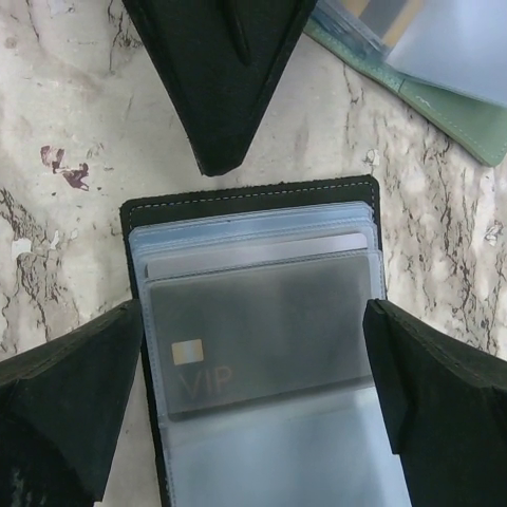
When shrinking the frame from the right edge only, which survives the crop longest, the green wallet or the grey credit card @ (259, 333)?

the grey credit card

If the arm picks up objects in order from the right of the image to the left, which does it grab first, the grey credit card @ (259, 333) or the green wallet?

the green wallet

